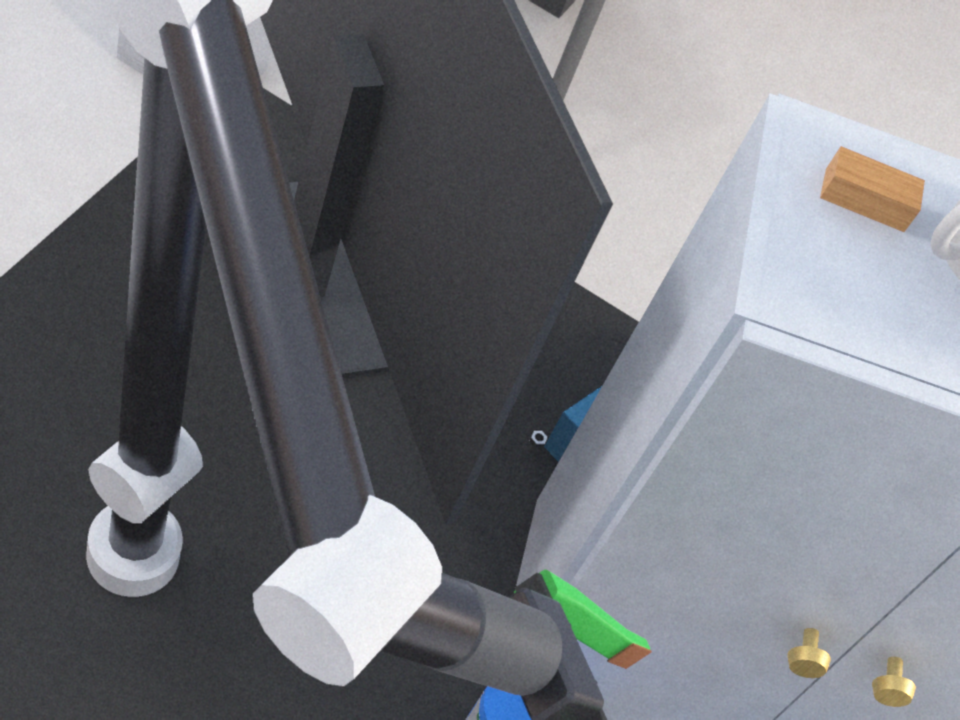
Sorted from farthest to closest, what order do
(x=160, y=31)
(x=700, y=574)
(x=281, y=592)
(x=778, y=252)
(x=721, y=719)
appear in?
1. (x=721, y=719)
2. (x=700, y=574)
3. (x=778, y=252)
4. (x=160, y=31)
5. (x=281, y=592)

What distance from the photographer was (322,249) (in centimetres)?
129.4

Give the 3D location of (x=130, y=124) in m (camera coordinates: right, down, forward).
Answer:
(-0.528, -0.356, 2.266)

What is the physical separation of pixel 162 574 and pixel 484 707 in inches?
10.60

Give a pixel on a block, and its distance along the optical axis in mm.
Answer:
(872,189), 849 mm

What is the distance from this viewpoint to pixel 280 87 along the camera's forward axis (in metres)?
2.39

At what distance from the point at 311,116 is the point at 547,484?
38.4cm

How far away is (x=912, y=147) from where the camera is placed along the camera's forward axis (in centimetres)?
91.1

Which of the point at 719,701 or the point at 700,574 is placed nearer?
the point at 700,574

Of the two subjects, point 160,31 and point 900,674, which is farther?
point 900,674

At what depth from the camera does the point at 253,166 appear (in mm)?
671

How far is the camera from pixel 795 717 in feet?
3.57

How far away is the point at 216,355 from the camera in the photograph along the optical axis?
130.2 centimetres

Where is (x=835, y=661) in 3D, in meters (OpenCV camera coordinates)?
(0.242, 0.205, 1.020)

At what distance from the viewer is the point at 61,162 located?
86.27 inches

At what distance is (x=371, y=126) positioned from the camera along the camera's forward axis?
1.18m

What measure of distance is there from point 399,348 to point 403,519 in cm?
58.5

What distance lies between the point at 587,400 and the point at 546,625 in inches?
23.41
